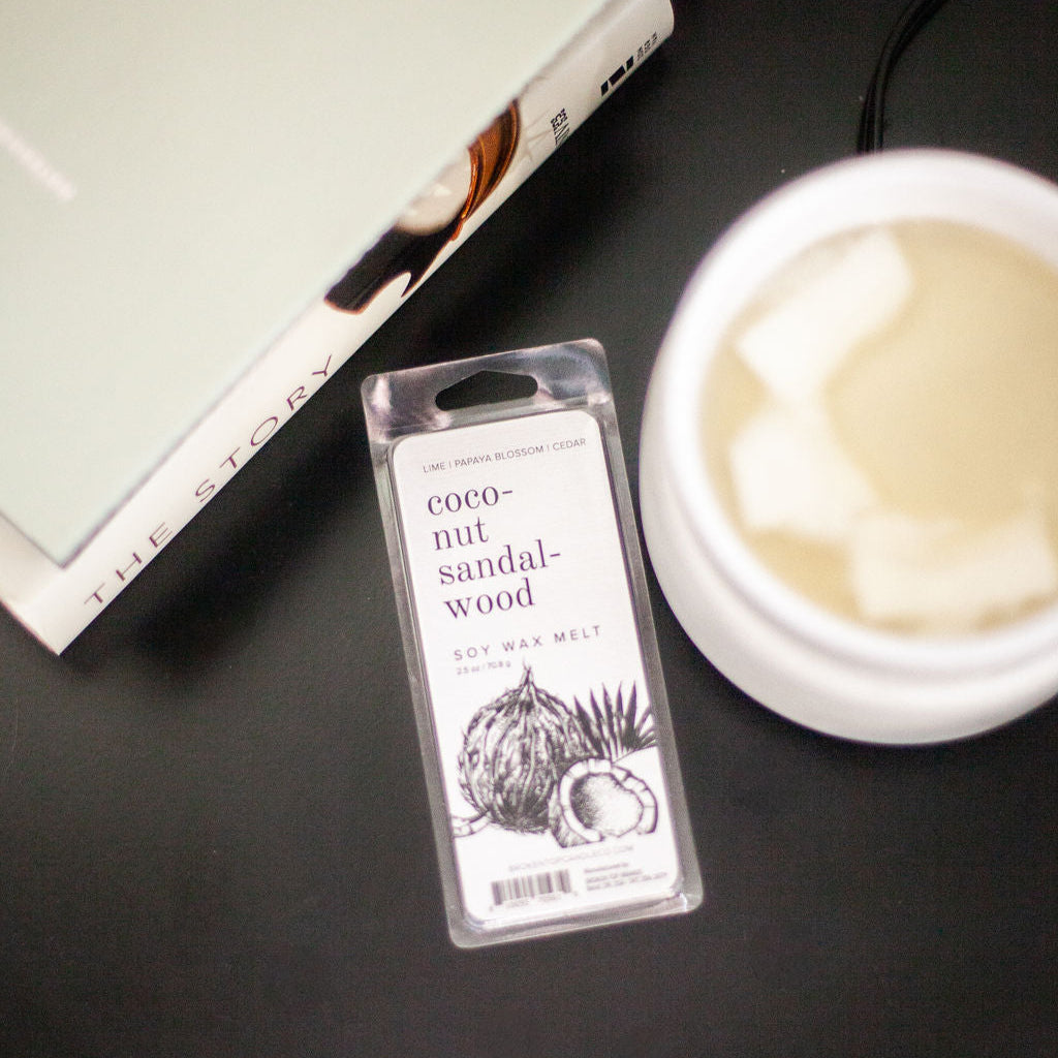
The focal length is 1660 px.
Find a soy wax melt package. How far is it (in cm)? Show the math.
Pixel: (528, 646)
Opposite edges: (477, 358), (579, 925)
Apparent size = √((579 − 477)² + (925 − 358)²) = 576 px
Actual size ≈ 15.5 cm
Distance = focal length × actual size ÷ apparent size = 1660 × 15.5 ÷ 576 = 44.7 cm
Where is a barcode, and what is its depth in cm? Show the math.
Pixel: (530, 887)
Opposite edges: (492, 893), (569, 880)
Apparent size = √((569 − 492)² + (893 − 880)²) = 78 px
Actual size ≈ 2.1 cm
Distance = focal length × actual size ÷ apparent size = 1660 × 2.1 ÷ 78 = 44.7 cm
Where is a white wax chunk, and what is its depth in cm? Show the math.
Pixel: (827, 315)
Opposite edges: (760, 379), (898, 248)
Apparent size = √((898 − 760)² + (379 − 248)²) = 190 px
Actual size ≈ 4.3 cm
Distance = focal length × actual size ÷ apparent size = 1660 × 4.3 ÷ 190 = 37.6 cm
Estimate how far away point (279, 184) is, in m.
0.377
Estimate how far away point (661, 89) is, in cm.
45.4
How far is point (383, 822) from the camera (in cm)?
44.9
